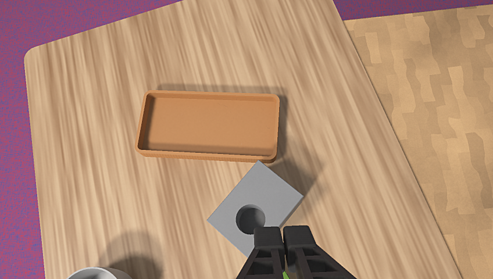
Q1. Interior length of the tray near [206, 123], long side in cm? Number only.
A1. 11.9

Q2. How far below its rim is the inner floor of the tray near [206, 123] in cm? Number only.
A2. 1.1

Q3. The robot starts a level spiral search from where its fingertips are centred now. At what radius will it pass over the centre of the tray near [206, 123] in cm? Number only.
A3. 12.3

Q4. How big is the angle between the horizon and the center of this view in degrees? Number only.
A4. 71

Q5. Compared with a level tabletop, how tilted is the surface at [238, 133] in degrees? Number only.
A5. 0

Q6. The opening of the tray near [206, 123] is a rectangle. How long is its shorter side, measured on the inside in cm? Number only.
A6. 5.5

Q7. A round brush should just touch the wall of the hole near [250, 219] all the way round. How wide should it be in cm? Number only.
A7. 2.2

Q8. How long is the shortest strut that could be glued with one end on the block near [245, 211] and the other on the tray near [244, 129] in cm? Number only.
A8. 0.6

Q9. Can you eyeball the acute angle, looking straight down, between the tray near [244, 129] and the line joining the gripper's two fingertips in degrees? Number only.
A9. 7

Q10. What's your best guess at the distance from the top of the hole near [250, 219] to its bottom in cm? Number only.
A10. 2.2

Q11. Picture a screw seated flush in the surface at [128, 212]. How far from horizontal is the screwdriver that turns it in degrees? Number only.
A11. 90

